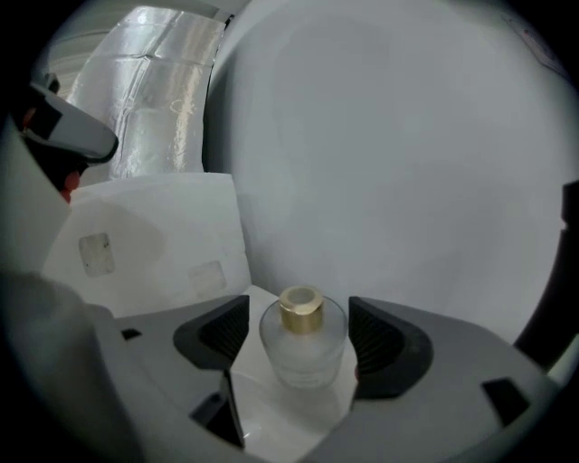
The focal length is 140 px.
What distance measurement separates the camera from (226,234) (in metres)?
0.23

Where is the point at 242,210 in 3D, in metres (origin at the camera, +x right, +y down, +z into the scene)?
(-0.113, -0.046, 0.302)

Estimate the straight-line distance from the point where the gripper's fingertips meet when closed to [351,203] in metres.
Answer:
0.13

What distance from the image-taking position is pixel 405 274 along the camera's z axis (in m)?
0.13

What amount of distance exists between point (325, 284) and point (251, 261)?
195mm

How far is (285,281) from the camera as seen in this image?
10.10 inches

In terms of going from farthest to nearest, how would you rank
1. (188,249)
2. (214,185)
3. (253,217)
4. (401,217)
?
(253,217) → (214,185) → (188,249) → (401,217)

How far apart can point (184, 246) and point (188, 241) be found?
1.0 cm

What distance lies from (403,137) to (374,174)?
0.176ft

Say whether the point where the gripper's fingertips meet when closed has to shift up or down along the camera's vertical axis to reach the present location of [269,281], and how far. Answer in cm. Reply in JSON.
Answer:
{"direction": "down", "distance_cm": 6.1}

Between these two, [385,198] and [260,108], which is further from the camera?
[260,108]

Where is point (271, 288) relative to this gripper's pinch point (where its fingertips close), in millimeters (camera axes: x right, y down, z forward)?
(-38, 76, 184)

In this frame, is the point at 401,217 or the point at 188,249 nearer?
the point at 401,217

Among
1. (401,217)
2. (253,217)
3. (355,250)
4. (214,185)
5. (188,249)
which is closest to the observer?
(401,217)

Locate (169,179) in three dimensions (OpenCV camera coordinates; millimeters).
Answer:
(-191, -80, 164)

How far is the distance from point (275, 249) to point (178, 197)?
0.19m

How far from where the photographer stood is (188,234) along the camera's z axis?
18.8cm

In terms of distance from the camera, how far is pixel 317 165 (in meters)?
0.17

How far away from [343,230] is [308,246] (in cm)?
6.2

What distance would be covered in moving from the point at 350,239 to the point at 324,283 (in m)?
0.08

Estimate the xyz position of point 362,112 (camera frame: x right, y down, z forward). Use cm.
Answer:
(8.4, -14.1, 12.3)

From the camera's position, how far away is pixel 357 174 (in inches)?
5.69

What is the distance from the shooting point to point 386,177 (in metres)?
0.12

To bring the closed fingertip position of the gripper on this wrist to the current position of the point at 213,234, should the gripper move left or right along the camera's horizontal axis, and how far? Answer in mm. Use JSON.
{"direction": "left", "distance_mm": 128}

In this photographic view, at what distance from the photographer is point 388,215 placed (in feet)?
0.43

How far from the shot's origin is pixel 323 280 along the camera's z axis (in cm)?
20.1

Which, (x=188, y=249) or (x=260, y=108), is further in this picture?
(x=260, y=108)
